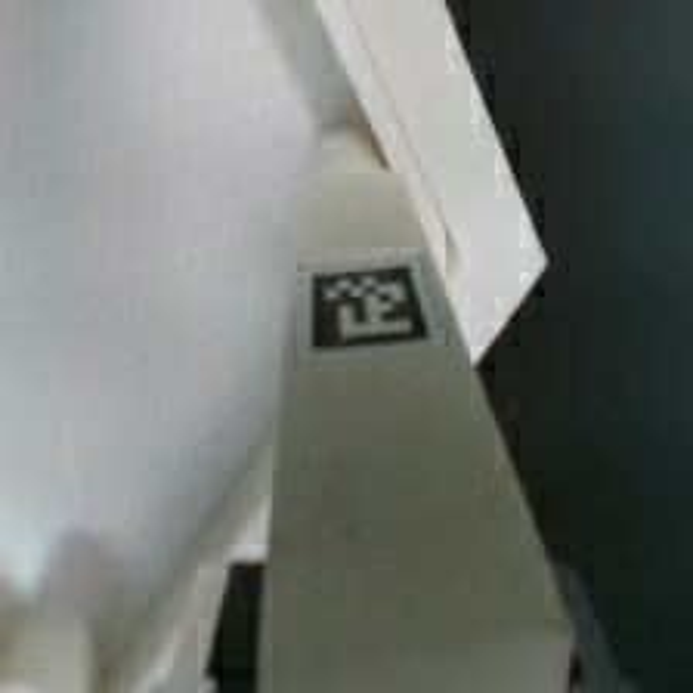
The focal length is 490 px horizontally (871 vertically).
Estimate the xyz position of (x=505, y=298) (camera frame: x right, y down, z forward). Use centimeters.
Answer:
(5.1, -0.8, 16.1)

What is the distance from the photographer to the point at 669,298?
0.201 metres

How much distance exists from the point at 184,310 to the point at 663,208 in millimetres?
185

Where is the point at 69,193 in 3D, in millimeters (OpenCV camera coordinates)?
(-95, -28, 166)

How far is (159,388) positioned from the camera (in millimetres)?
186

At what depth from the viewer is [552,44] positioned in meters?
0.172

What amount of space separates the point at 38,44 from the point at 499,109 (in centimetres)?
15.3

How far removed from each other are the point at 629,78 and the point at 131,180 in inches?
6.98

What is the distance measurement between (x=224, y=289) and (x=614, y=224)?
150mm

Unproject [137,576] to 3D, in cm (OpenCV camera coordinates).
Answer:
(-8.9, 5.5, 20.5)

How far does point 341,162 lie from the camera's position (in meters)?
0.155

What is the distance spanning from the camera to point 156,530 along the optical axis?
0.200m

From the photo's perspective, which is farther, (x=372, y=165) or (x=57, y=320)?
(x=57, y=320)

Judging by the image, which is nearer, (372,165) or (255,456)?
(372,165)

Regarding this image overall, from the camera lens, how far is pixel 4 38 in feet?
0.502

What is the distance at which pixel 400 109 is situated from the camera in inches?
5.66

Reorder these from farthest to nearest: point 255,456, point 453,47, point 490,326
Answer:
point 255,456 → point 490,326 → point 453,47

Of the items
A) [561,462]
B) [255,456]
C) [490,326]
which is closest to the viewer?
[490,326]

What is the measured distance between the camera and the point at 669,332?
205mm

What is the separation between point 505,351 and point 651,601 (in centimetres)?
11.8

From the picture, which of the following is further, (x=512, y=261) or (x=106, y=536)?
(x=106, y=536)

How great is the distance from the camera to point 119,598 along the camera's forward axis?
0.206 m

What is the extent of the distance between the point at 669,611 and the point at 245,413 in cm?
21.5
